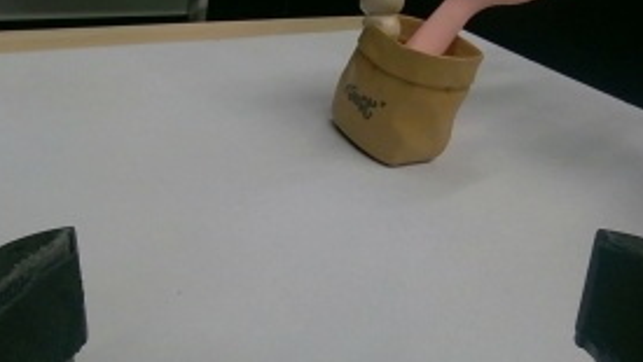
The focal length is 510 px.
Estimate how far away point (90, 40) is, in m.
0.45
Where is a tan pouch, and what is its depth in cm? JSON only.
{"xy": [400, 92], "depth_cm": 30.5}
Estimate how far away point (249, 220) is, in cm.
26.0
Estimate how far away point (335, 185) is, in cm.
30.5
